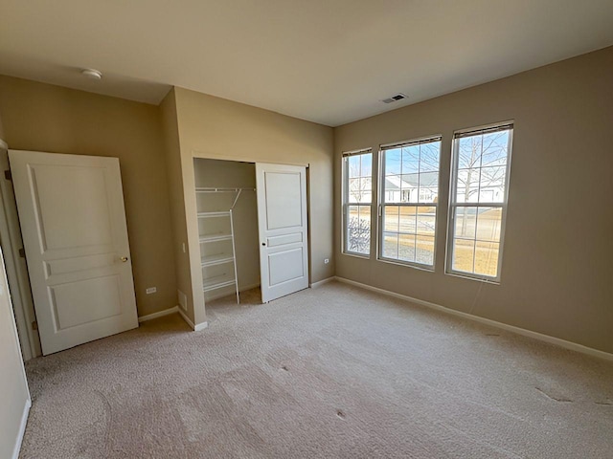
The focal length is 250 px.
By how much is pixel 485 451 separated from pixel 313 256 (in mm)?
3113

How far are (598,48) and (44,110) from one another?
5.24 metres

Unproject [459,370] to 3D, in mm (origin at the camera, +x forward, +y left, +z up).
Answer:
(2230, -1377, -1274)

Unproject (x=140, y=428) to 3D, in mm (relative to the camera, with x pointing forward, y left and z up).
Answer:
(1721, 1156, -1389)

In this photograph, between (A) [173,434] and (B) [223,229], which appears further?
(B) [223,229]

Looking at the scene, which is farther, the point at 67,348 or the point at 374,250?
the point at 374,250

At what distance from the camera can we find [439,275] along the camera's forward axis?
3355mm

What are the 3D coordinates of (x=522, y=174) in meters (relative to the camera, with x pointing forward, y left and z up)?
(2.64, -2.31, 0.59)

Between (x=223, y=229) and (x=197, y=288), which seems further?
(x=223, y=229)

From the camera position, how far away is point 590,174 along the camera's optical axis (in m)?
2.30

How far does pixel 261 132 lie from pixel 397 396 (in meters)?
3.34

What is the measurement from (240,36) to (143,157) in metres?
2.06

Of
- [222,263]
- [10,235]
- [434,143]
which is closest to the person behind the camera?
[10,235]

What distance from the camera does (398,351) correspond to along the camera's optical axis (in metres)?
2.52

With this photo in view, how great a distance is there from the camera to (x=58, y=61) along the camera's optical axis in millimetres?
2145

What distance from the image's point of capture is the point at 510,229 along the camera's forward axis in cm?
276

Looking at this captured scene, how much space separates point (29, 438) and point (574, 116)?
5.06 meters

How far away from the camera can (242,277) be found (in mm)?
4242

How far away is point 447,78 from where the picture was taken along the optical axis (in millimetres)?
2684

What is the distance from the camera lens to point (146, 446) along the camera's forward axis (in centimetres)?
160

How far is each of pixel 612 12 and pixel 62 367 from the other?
5338mm

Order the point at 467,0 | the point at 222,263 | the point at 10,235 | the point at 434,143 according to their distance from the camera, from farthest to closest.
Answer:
the point at 222,263
the point at 434,143
the point at 10,235
the point at 467,0

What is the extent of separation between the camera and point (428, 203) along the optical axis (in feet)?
11.2
